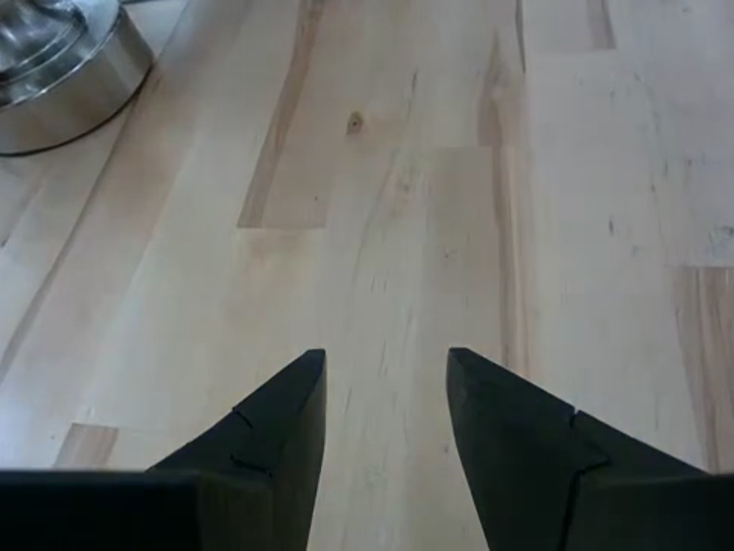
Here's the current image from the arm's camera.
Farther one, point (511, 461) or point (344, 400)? Point (344, 400).
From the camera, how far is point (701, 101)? About 22.4cm from the camera.
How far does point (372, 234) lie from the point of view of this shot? It's 21.4cm away.
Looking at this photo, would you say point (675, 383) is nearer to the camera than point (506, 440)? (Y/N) N.
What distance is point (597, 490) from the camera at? Its depth is about 5.6cm.
